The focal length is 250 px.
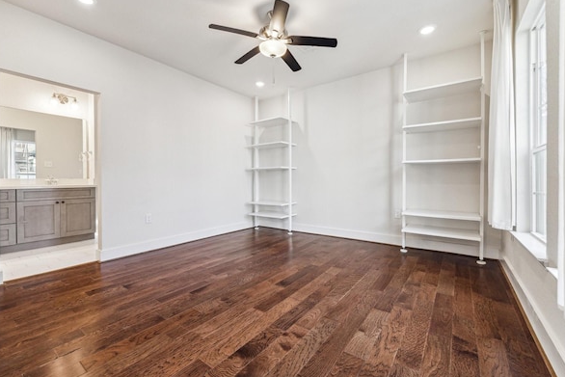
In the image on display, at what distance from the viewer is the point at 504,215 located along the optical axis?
79.0 inches

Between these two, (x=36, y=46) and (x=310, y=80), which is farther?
(x=310, y=80)

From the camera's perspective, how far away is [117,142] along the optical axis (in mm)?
2966

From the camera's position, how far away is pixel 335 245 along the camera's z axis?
353 cm

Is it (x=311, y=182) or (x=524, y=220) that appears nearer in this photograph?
(x=524, y=220)

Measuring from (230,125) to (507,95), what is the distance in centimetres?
375

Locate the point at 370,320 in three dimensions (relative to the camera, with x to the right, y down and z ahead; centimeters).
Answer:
(59, 89, 166)

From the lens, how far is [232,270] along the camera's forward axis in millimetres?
2589

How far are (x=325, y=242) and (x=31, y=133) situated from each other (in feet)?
15.5

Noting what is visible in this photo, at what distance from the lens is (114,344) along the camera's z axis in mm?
1428

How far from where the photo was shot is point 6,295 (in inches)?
80.3

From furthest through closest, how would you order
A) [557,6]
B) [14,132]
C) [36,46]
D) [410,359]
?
[14,132], [36,46], [410,359], [557,6]

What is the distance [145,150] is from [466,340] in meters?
3.68

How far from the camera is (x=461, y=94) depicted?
2999 millimetres

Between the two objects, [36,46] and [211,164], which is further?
[211,164]

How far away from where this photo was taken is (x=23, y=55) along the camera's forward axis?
7.60ft

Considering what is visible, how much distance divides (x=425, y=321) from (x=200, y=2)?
315 centimetres

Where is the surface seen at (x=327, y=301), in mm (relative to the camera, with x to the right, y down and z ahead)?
(347, 878, 1925)

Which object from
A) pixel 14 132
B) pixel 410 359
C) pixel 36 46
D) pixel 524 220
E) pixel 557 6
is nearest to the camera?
pixel 557 6

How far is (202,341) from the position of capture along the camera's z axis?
1.45 metres

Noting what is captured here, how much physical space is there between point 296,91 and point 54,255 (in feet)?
14.2

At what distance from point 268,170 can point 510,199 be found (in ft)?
11.7

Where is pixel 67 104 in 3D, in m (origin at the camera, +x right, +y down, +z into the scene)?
(-3.55, -1.39, 4.05)
